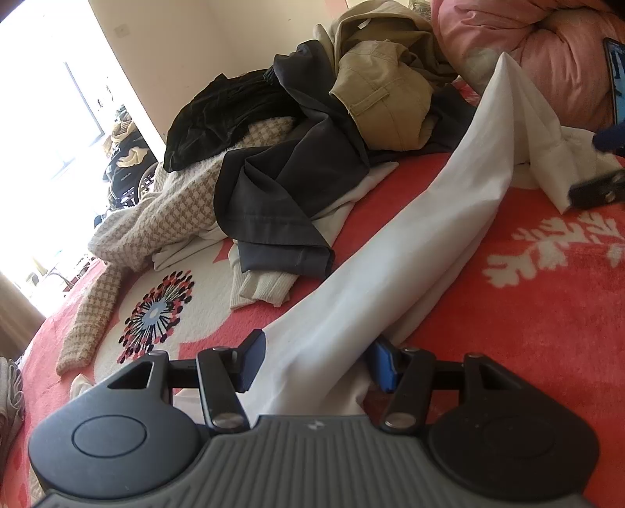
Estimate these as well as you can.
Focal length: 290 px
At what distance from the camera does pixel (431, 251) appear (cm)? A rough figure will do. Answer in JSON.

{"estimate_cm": 14}

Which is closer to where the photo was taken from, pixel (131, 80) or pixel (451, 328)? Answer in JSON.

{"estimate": "pixel (451, 328)"}

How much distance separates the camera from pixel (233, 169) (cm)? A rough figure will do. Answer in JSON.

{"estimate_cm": 27}

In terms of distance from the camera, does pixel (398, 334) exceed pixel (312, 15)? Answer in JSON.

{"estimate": false}

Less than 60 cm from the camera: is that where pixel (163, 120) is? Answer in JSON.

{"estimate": false}

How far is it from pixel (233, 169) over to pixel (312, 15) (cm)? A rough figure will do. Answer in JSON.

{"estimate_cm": 156}

